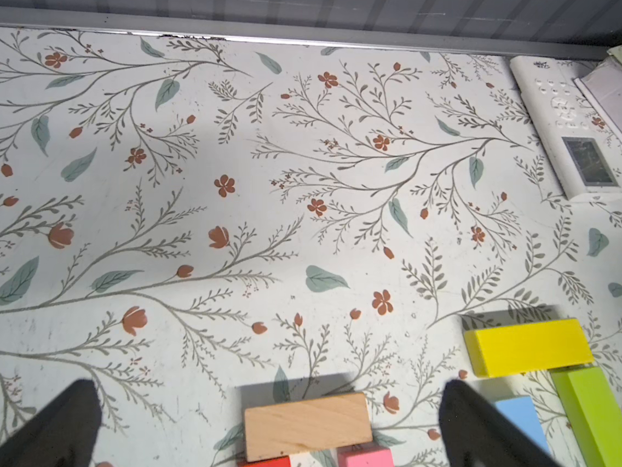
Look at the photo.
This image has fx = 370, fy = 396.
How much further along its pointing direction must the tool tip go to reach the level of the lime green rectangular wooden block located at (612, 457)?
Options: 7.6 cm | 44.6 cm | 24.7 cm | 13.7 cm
7.6 cm
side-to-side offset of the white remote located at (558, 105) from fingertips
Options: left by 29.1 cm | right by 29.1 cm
right by 29.1 cm
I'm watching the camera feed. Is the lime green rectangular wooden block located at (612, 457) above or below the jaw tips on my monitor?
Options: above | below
below
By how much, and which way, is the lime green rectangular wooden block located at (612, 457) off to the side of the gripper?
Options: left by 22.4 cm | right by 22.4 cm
right by 22.4 cm
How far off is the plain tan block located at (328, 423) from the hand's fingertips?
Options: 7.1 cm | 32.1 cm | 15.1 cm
15.1 cm
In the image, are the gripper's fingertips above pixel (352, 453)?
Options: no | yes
yes
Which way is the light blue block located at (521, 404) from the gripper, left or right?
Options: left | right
right
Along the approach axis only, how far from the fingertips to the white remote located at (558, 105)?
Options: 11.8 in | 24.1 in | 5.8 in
11.8 in
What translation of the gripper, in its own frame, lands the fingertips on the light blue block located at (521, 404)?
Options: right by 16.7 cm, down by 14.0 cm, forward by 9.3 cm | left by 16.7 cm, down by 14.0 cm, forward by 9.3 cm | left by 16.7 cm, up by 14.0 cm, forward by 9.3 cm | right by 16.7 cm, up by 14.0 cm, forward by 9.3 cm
right by 16.7 cm, down by 14.0 cm, forward by 9.3 cm
